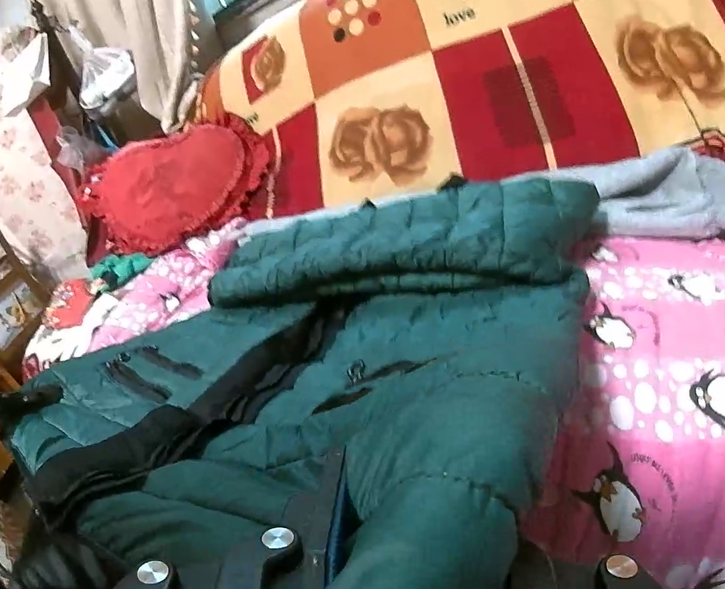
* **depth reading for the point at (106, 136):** 1.219 m
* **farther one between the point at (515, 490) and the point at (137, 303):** the point at (137, 303)
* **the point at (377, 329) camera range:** 0.354 m
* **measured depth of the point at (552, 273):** 0.309 m
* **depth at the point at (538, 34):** 0.524 m
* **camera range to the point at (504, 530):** 0.071 m
